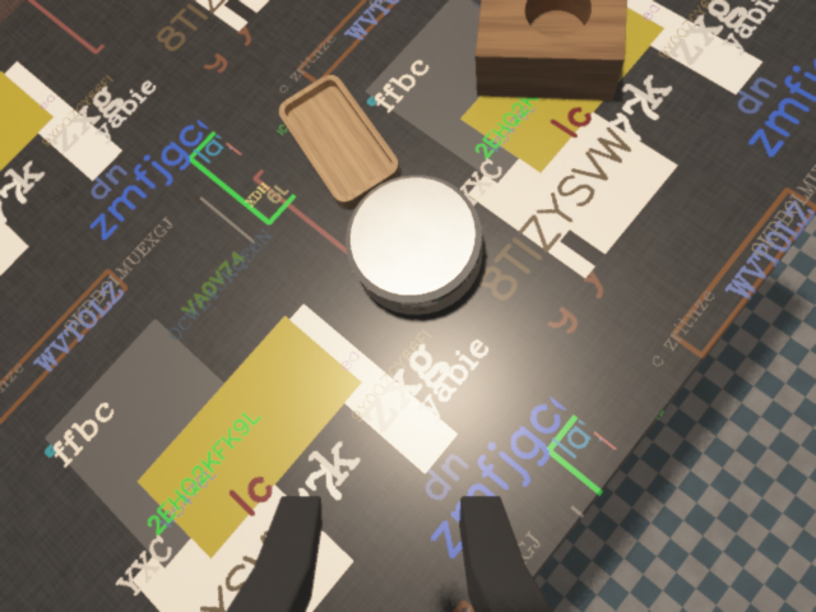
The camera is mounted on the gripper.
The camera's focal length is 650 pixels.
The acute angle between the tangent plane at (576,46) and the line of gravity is 90 deg.
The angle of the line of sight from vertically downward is 18 deg.
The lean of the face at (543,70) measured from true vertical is 0 deg.
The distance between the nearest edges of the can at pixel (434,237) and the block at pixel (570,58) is 8 centimetres.
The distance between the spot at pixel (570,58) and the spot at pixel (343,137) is 16 centimetres.
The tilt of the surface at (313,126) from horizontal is 0 deg.
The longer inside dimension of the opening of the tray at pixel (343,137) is 9 centimetres.
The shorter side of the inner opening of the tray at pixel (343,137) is 4 centimetres.
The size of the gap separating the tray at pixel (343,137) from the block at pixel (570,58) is 7 centimetres.
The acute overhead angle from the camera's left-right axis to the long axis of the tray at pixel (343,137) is 58 deg.
